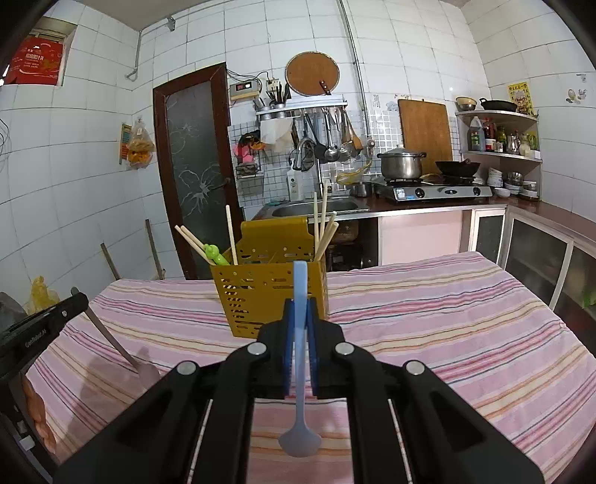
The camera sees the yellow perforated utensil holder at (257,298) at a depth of three hundred three millimetres.
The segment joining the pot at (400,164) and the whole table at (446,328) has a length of one thousand fifty-two millimetres.
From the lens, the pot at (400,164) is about one thousand one hundred three millimetres away.
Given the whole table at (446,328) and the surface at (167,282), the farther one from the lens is the surface at (167,282).
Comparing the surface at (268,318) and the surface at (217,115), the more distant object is the surface at (217,115).
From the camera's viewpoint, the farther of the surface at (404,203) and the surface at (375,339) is the surface at (404,203).
